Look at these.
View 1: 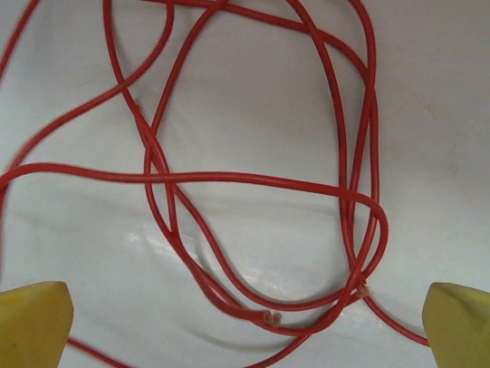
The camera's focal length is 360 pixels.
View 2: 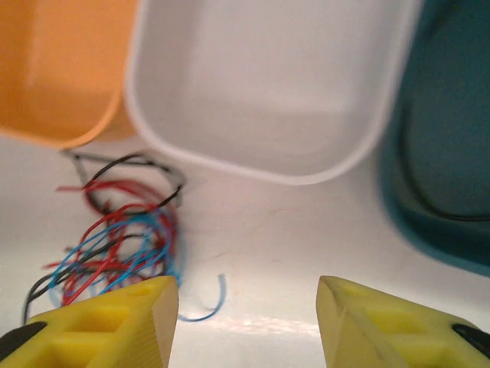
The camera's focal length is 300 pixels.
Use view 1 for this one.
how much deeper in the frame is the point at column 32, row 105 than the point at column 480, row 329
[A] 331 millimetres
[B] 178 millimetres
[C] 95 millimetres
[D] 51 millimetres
[C]
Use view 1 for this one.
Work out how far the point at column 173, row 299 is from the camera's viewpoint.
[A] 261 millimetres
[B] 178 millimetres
[B]
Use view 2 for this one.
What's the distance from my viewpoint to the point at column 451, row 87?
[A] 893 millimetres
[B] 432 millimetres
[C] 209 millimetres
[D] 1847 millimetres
[C]
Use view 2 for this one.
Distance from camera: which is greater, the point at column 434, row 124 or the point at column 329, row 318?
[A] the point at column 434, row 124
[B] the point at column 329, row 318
[A]
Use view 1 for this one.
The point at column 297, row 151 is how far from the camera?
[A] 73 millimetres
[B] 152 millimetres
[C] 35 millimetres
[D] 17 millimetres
[B]
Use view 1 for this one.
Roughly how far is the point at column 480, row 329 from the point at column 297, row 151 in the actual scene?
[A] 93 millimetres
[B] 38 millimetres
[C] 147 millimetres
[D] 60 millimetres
[A]
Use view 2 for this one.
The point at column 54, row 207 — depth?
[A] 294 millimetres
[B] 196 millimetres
[A]
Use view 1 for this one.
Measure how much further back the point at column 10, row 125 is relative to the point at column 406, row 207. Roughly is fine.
25 millimetres.
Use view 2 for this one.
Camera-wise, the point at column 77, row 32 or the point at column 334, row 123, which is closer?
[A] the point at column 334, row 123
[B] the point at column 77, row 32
[A]
